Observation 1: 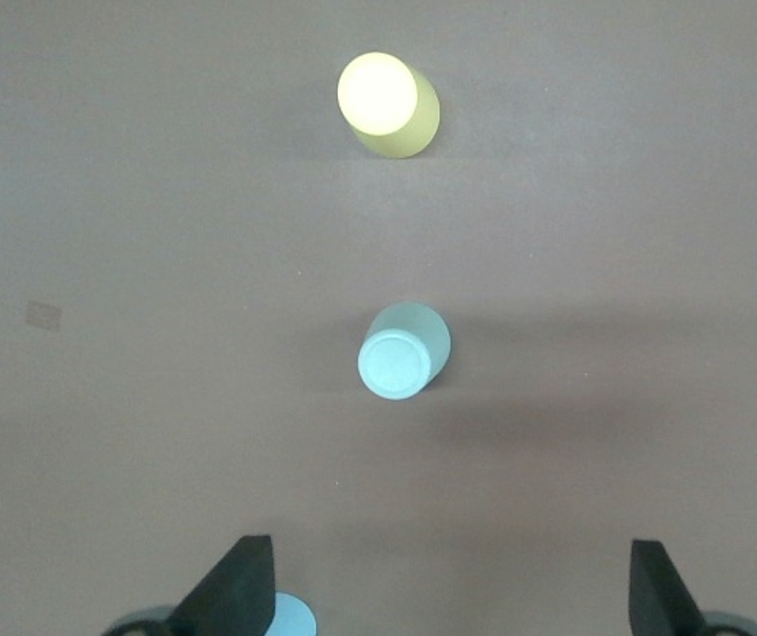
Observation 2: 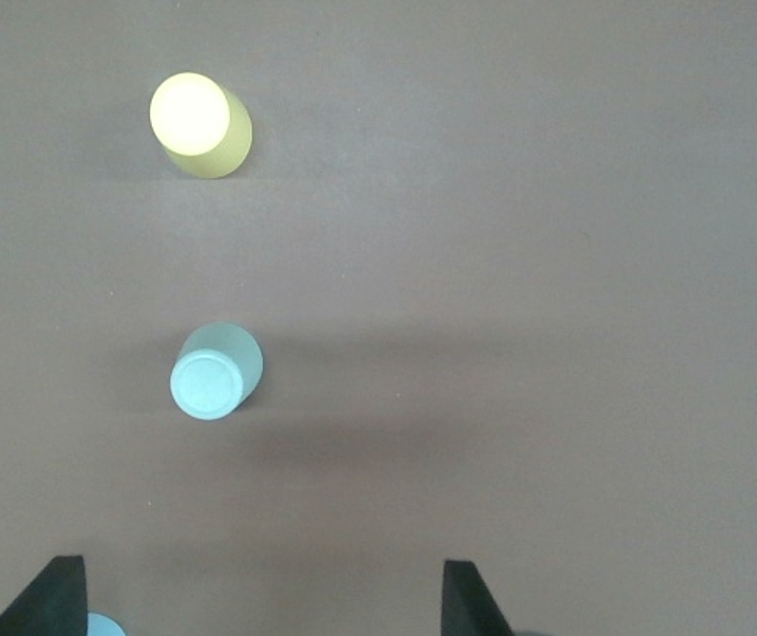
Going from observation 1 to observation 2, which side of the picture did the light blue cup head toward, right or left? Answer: Left
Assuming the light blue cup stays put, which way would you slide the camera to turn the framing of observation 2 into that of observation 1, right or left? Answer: Left
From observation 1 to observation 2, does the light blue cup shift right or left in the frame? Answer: Left
